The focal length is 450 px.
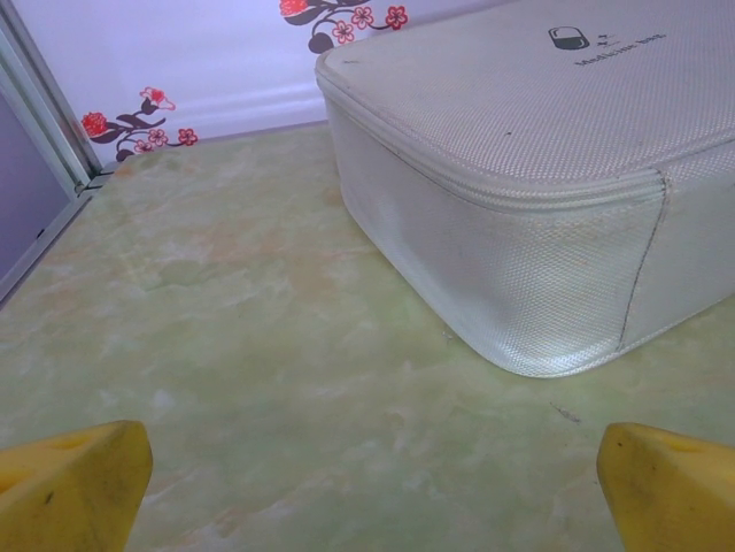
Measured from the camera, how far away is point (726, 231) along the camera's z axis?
168mm

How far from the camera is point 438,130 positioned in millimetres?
177

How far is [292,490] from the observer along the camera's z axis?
0.556ft

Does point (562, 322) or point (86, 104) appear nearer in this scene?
point (562, 322)

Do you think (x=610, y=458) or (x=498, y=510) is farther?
(x=498, y=510)

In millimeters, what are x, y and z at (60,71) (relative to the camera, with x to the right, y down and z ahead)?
(-301, -199, 437)

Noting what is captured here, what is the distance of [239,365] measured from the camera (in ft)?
0.725

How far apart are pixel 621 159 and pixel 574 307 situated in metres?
0.054

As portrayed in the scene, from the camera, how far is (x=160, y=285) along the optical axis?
0.280 meters

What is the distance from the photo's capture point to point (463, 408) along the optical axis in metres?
0.186

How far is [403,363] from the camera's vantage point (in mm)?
208

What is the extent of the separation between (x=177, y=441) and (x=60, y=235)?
247 millimetres

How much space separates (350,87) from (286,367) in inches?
5.67

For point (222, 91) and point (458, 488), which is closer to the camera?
point (458, 488)

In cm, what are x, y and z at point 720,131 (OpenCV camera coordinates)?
(12.0, -4.9, 15.1)

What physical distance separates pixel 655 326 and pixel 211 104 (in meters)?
0.437

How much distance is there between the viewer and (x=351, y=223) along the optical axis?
30.5 centimetres

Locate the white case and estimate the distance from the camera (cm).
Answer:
[540, 196], 13.9 cm
